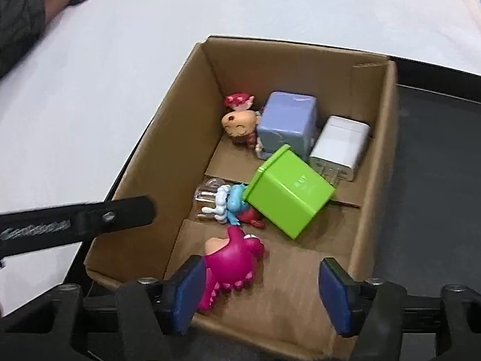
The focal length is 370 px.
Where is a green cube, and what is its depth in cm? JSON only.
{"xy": [288, 190], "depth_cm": 24.7}
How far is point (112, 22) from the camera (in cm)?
49.9
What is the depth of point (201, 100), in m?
0.296
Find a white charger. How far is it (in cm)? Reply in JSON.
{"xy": [341, 143], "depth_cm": 29.1}
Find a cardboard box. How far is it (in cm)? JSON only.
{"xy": [376, 165], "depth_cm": 19.9}
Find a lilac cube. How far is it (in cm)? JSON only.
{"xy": [288, 123], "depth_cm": 28.2}
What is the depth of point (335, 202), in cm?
28.8
